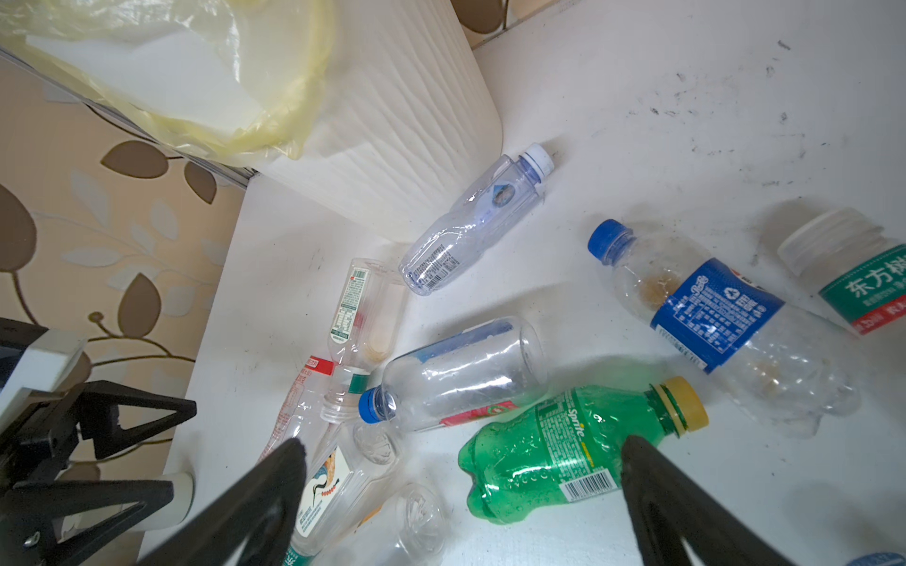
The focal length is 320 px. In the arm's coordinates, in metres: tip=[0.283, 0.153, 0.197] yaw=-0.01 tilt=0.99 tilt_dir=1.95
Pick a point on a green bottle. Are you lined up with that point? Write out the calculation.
Green bottle: pixel (545, 458)
Where the gripper would land, going straight down: (567, 444)
Offset right in the image ≈ -0.014 m
Offset up in the image ≈ -0.008 m
Image right, in the arm's axes = (cos(yaw), sin(yaw)) = (cos(-0.01), sin(-0.01)) = (1.000, -0.010)
Image up, in the arm's axes = (-sin(yaw), cos(yaw)) = (0.010, 1.000)
Move = offset right · image right + offset up · image up = -0.014 · (1.000, -0.010) + (-0.008) · (0.010, 1.000) = (-0.014, -0.008) m
Goal = tip + move = (0.283, 0.153) + (-0.014, -0.008) = (0.269, 0.145) m
Distance to move = √((-0.014)² + (-0.008)²) = 0.016 m
Lined up (within 0.02 m)? 0.016 < 0.02, so yes
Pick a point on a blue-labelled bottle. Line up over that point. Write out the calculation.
Blue-labelled bottle: pixel (501, 197)
Where the gripper would land, going straight down: (567, 444)
Offset right in the image ≈ -0.038 m
Offset up in the image ≈ 0.196 m
Image right, in the arm's axes = (cos(yaw), sin(yaw)) = (cos(-0.01), sin(-0.01)) = (1.000, -0.010)
Image up, in the arm's axes = (-sin(yaw), cos(yaw)) = (0.010, 1.000)
Move = offset right · image right + offset up · image up = -0.038 · (1.000, -0.010) + 0.196 · (0.010, 1.000) = (-0.036, 0.196) m
Goal = tip + move = (0.283, 0.153) + (-0.036, 0.196) = (0.247, 0.349) m
Distance to move = √((-0.036)² + 0.196²) = 0.199 m
Lined up to begin with (within 0.02 m)? 0.199 ≥ 0.02, so no
